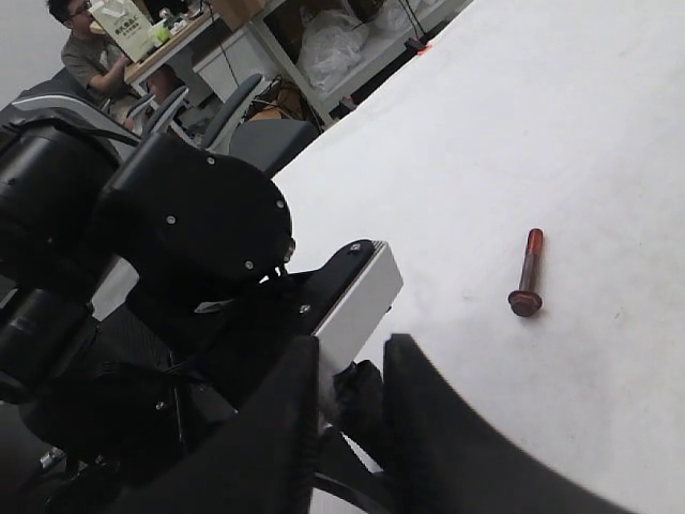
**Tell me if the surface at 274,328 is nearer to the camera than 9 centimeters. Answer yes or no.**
No.

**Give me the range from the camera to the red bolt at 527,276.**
34.6 centimeters.

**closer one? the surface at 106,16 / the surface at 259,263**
The surface at 259,263.

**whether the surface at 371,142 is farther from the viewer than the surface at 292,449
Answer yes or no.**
Yes.

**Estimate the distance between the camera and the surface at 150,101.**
244.6 centimeters.

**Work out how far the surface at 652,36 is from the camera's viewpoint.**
46.1 centimeters.

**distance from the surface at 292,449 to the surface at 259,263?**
14.9 centimeters.

